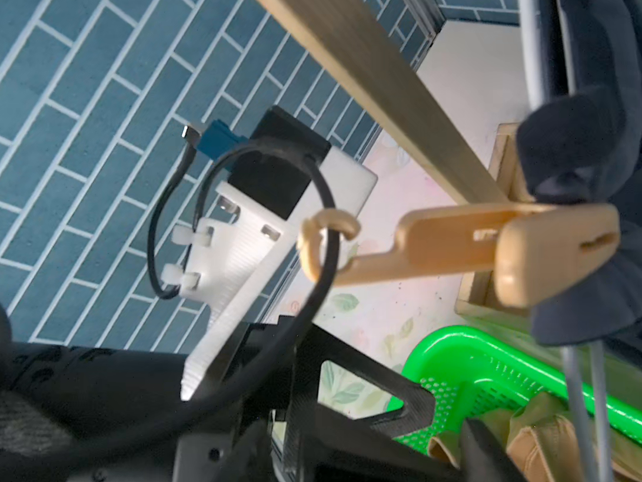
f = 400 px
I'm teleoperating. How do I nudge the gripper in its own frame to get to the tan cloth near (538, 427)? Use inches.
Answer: right 5.6in, down 7.8in, forward 6.0in
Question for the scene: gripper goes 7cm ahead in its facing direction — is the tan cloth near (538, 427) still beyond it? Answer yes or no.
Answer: yes
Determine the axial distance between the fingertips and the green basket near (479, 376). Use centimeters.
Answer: 26.6cm
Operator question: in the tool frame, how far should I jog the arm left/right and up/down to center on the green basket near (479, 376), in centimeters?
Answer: right 13.6cm, down 27.1cm
